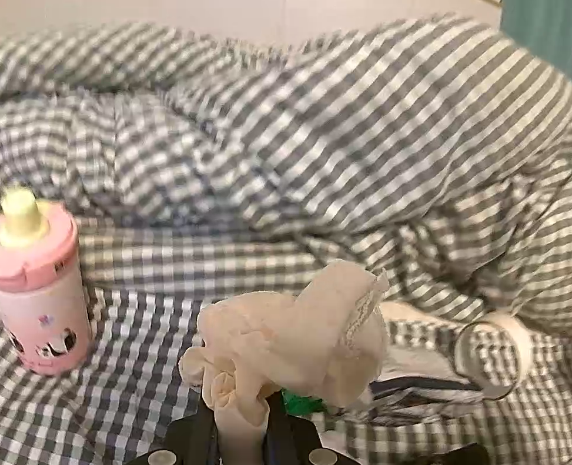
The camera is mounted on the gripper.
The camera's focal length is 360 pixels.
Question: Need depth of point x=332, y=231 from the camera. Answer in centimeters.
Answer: 34.5 cm

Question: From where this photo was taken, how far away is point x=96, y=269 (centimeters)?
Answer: 31.5 cm

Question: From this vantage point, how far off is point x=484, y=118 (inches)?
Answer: 11.4 in

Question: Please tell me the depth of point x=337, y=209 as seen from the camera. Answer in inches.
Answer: 12.9 in

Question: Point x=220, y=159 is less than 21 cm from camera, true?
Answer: No

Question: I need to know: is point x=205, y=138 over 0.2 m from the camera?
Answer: Yes

